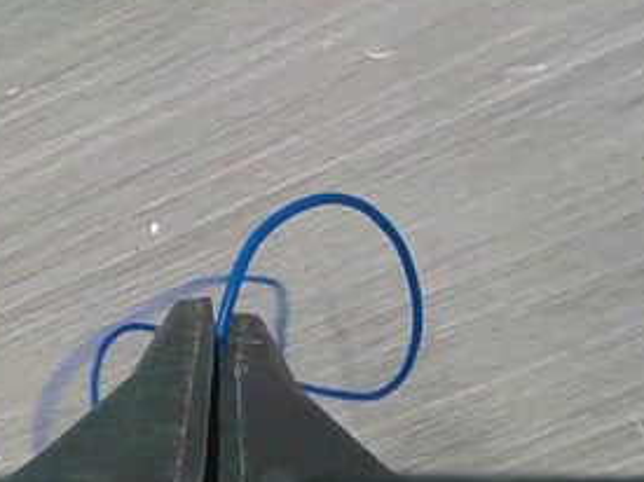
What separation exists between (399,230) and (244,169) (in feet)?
0.189

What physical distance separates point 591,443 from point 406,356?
5.4cm

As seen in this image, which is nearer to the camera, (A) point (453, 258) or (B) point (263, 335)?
(B) point (263, 335)

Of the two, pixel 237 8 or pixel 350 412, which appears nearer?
pixel 350 412

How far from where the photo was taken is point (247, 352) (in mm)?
122

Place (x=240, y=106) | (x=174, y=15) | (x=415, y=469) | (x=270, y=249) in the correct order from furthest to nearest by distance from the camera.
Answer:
1. (x=174, y=15)
2. (x=240, y=106)
3. (x=270, y=249)
4. (x=415, y=469)

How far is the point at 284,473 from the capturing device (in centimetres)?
8.4

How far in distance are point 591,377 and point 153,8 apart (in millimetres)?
203

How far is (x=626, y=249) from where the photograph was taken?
0.872 feet

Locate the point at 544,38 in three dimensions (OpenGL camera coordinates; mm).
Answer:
(70, 64, -296)

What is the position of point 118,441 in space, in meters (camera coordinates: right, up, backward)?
(-0.020, -0.020, -0.090)

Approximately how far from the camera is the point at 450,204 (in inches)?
11.15

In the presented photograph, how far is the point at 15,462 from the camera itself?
28.7 cm

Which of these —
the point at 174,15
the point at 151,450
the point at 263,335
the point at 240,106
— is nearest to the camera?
the point at 151,450

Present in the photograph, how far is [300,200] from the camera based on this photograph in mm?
297

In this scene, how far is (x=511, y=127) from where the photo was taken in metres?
0.288

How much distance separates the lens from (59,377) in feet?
0.965

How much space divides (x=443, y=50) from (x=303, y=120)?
0.051 metres

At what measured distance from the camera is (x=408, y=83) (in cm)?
30.2

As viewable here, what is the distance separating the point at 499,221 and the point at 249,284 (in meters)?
0.079

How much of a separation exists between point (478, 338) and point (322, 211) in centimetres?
6.4

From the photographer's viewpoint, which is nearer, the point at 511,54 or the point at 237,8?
the point at 511,54

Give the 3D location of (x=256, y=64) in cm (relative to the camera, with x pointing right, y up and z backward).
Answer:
(-2.3, 6.2, -32.0)
